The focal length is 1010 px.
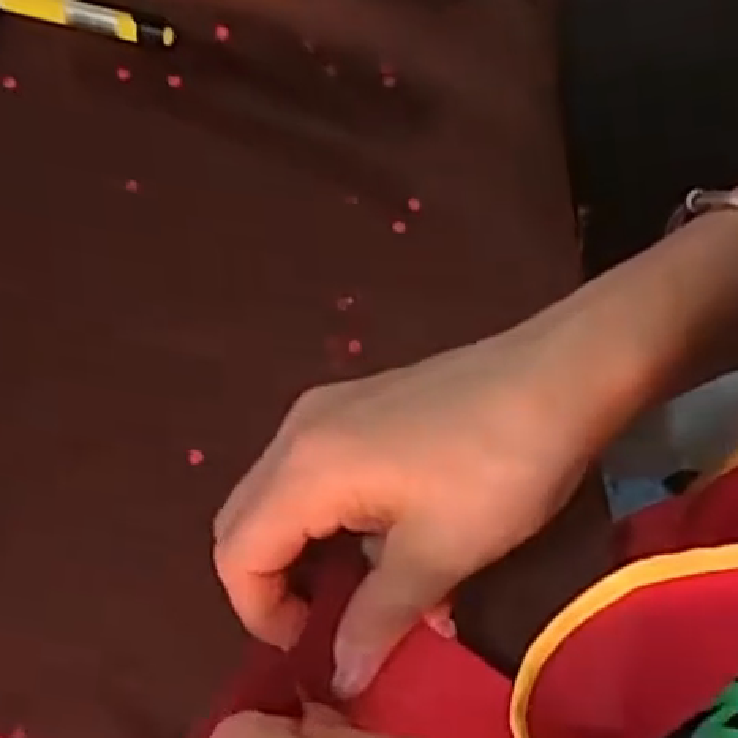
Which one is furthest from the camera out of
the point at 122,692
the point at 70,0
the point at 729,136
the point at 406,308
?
the point at 729,136

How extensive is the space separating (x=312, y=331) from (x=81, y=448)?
9.3cm

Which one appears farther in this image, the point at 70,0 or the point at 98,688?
the point at 70,0

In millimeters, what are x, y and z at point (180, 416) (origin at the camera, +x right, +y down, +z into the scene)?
(-68, 17, 365)

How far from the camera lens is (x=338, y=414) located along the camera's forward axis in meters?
0.255

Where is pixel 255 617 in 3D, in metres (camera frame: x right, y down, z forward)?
(-0.030, 0.065, 0.261)

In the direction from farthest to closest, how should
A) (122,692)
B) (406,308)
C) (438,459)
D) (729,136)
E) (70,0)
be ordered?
(729,136)
(70,0)
(406,308)
(122,692)
(438,459)

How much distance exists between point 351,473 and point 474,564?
1.61 inches

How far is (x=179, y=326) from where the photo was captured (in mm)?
383

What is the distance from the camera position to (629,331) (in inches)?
10.19

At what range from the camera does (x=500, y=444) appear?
0.816 ft

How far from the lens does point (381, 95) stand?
43.5cm

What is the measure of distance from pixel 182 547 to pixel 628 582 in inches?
6.94

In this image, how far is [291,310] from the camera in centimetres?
38.7

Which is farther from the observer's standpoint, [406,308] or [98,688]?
[406,308]

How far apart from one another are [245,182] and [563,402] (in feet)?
0.680

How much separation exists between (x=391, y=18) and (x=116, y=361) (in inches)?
7.60

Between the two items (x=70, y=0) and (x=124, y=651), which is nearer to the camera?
(x=124, y=651)

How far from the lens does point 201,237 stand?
1.311 feet

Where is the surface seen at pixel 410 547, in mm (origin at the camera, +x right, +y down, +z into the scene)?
(10, 45, 255)

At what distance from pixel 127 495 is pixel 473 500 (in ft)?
0.504

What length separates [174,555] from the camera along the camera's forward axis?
34.5 centimetres

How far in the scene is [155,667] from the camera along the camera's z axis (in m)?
0.325
